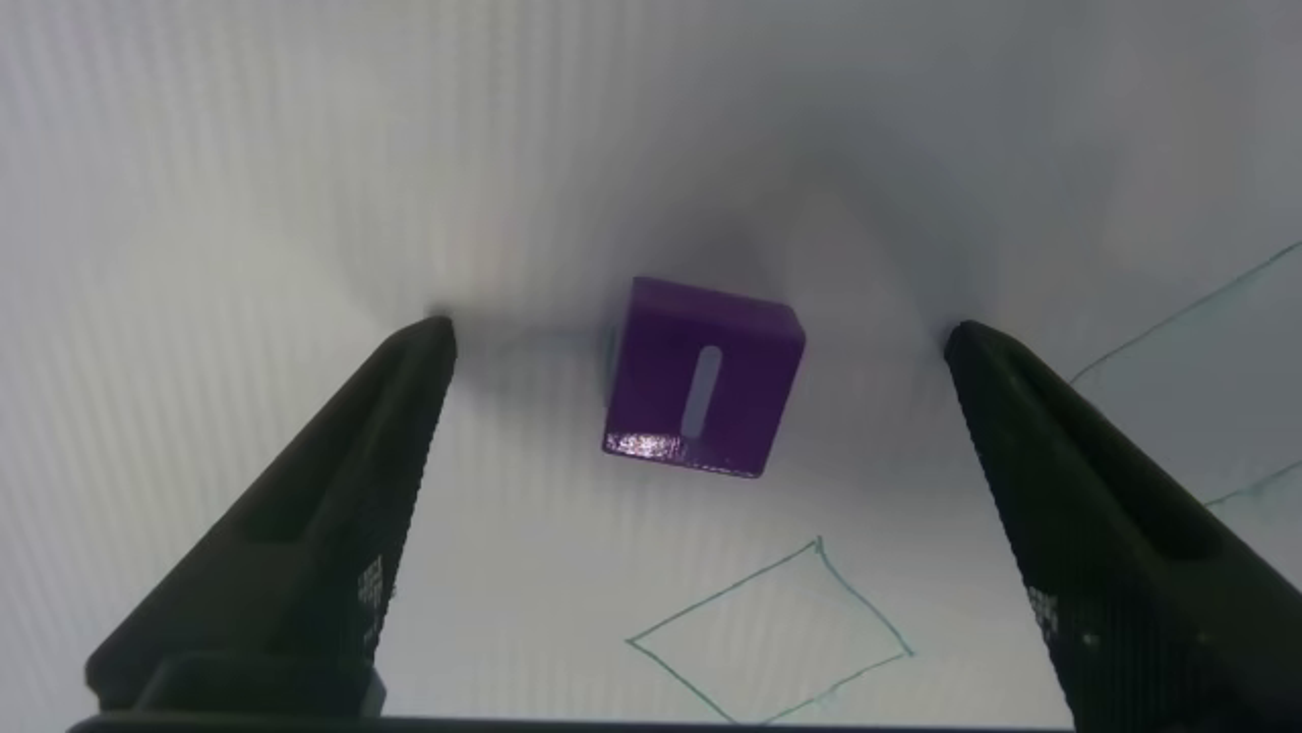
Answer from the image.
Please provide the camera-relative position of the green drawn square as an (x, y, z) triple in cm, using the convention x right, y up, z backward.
(3.3, -6.2, -15.5)

